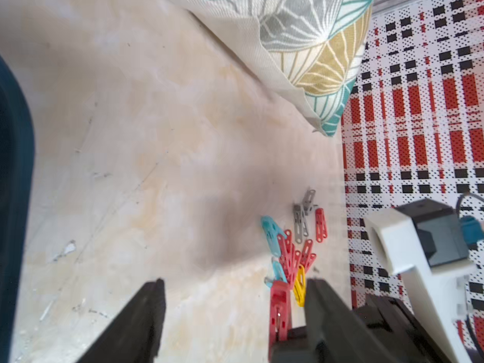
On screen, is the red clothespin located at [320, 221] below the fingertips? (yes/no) No.
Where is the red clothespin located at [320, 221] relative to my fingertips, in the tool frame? Right: 16.1 cm / down: 24.3 cm / forward: 30.8 cm.
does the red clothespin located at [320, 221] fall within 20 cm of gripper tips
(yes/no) No.
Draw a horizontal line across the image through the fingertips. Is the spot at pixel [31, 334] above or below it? Below.
